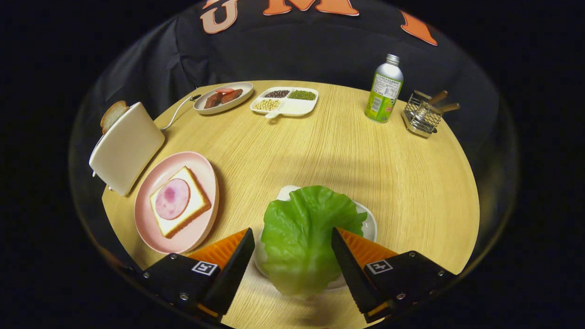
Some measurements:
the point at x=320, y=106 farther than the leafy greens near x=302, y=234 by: 22.4 centimetres
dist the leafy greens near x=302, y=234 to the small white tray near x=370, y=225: 9.3 centimetres
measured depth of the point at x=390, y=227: 16.4 centimetres
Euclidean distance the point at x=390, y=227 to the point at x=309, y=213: 13.0 centimetres
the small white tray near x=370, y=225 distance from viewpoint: 15.7 centimetres
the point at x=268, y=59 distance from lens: 53.7 centimetres
